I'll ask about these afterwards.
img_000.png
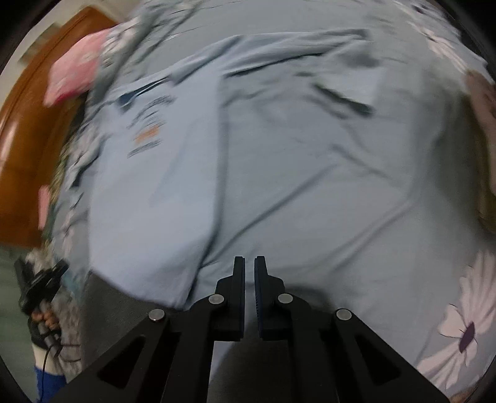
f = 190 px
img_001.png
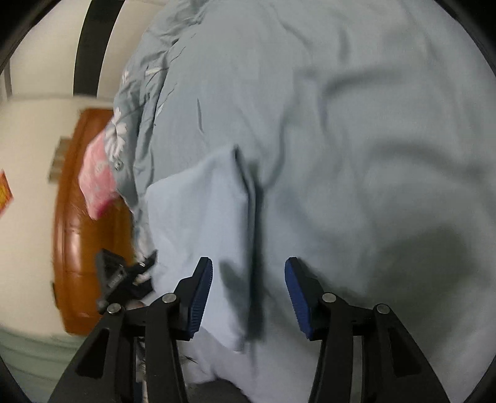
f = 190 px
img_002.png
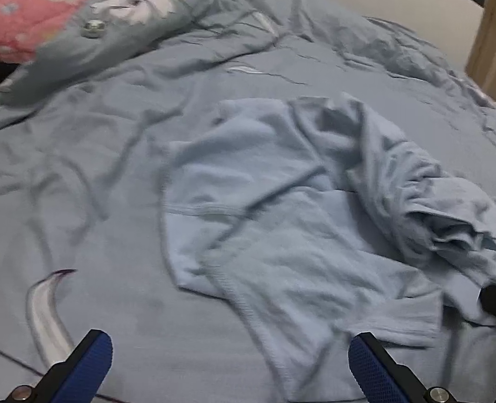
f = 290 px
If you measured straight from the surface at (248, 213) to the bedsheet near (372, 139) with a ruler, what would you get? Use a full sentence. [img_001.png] The Euclidean distance from the surface at (248, 213) to the bedsheet near (372, 139) measures 9.5 cm.
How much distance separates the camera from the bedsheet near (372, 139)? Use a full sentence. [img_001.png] The z-distance from the camera to the bedsheet near (372, 139) is 7.1 cm.
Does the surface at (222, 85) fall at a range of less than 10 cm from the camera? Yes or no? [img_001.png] No.
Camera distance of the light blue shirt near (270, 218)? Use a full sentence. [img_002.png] From the lens, the light blue shirt near (270, 218) is about 19.0 cm away.
